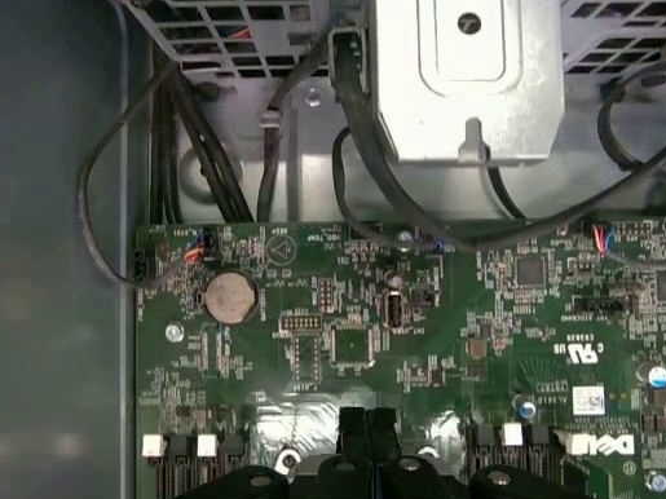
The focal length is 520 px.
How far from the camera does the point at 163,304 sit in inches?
8.33

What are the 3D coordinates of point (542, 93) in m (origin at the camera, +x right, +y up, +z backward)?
(0.054, 0.040, -0.129)

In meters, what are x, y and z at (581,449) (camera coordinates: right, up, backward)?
(0.091, -0.073, -0.188)

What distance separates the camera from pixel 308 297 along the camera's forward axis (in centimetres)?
21.1

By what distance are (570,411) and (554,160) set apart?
10.6 centimetres

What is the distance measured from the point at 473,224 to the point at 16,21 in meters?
0.170

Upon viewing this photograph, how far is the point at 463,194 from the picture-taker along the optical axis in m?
0.224

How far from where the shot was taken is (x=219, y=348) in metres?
0.211

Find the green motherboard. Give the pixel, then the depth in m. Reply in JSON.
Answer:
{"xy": [445, 330], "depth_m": 0.210}

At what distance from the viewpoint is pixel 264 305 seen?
21.1cm

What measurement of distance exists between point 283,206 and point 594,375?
0.148 metres

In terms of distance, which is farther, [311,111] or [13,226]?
[311,111]

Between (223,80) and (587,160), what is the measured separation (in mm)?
164

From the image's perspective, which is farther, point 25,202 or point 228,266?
point 228,266

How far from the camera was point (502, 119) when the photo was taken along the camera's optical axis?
0.130 meters

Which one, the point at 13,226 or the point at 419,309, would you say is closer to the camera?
the point at 13,226

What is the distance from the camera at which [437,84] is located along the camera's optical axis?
0.130m

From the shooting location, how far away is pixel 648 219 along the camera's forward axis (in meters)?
0.210
